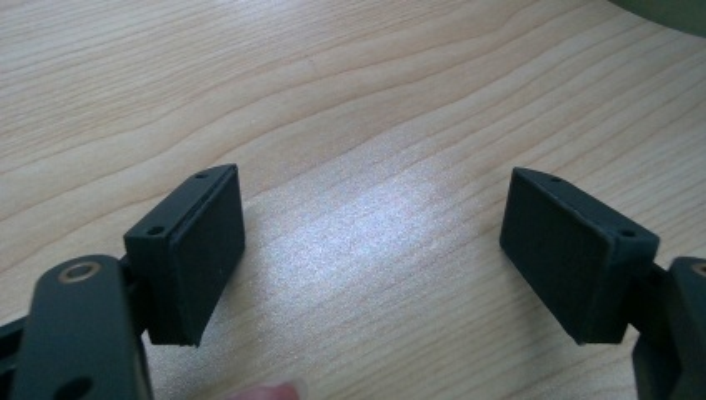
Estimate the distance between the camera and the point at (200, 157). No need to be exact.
12 cm
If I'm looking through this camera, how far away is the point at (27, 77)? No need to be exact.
13 cm
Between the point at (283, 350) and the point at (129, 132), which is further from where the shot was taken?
the point at (129, 132)
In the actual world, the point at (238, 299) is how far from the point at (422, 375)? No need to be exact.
5 cm
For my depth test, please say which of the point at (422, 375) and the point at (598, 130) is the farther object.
the point at (598, 130)
